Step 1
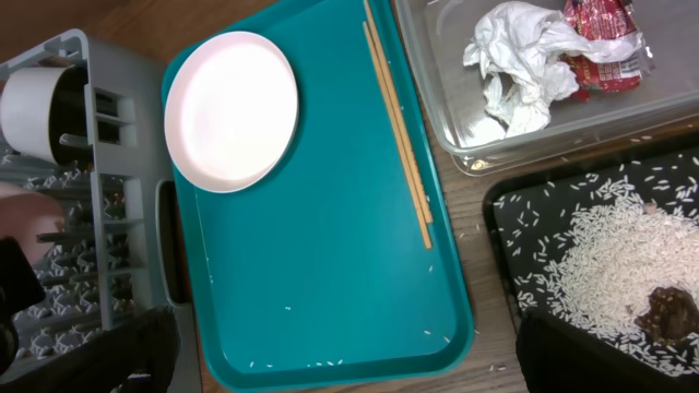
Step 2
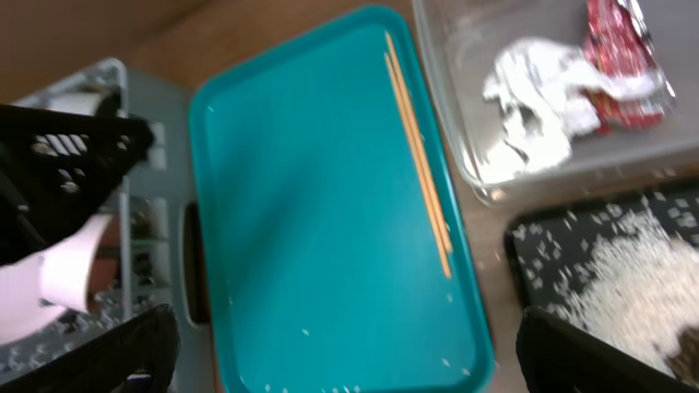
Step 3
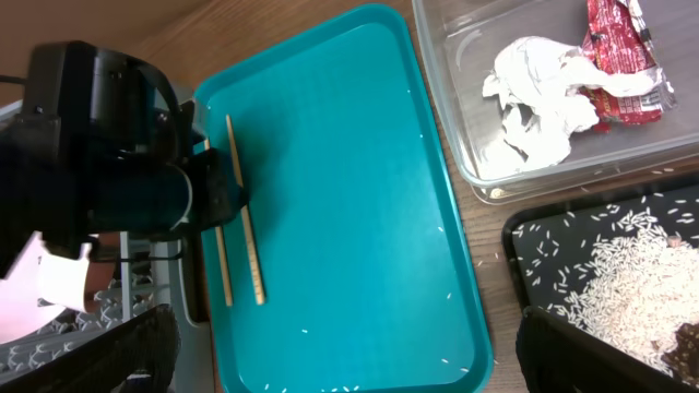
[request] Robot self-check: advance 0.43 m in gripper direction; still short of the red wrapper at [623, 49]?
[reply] No
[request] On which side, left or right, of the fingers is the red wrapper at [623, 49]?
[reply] Going by the photo, right.
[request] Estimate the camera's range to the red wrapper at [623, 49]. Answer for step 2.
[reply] Somewhere near 0.278 m.
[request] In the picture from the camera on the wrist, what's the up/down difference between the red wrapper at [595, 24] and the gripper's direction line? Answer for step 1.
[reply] A correction of 0.078 m up.
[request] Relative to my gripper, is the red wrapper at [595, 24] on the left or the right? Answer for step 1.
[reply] Easy: right.
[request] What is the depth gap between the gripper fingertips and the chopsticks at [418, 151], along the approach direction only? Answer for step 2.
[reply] 0.275 m along the approach axis.
